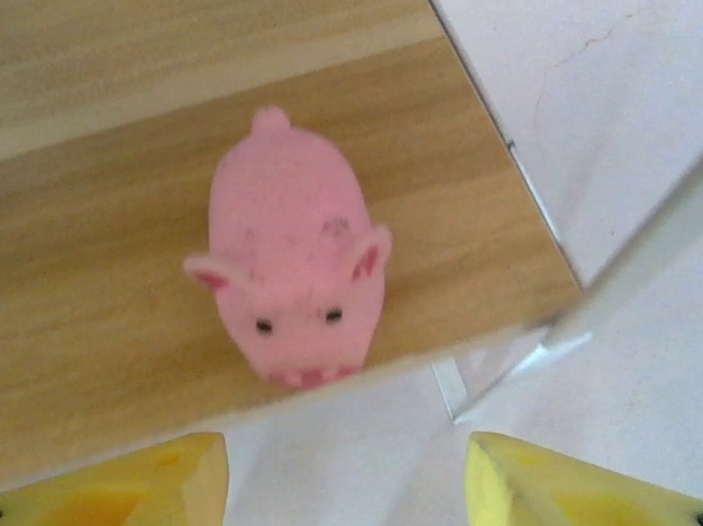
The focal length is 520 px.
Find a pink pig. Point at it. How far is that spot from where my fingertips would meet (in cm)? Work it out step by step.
Where the fingertips would meet: pixel (347, 459), depth ≈ 9.4 cm
Pink pig: pixel (296, 255), depth ≈ 8.7 cm
Ahead = object depth - fingertip depth = 8.7 - 9.4 = -0.7 cm
Right of the fingertips ≈ -0.9 cm
Down from the fingertips ≈ -3.7 cm
Total distance = √(ahead² + right² + down²) = √((-0.7)² + (-0.9)² + (-3.7)²) = 3.9 cm
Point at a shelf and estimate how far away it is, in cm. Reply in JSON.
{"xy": [53, 288], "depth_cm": 11.2}
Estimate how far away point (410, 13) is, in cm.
13.6
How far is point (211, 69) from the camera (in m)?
0.135
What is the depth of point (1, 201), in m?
0.124
